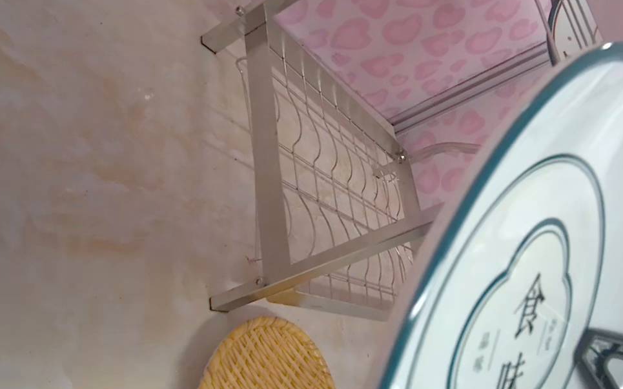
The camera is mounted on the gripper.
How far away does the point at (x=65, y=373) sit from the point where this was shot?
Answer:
around 26.9 centimetres
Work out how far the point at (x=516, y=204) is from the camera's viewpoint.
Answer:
around 10.0 centimetres
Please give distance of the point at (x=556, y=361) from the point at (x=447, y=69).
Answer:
around 78.8 centimetres
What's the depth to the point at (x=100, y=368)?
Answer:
around 28.5 centimetres
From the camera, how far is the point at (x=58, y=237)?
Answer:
around 29.4 centimetres
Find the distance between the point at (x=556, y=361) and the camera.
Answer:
around 15.9 centimetres
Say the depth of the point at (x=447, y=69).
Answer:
around 86.3 centimetres
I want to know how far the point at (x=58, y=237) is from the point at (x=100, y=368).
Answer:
around 8.0 centimetres
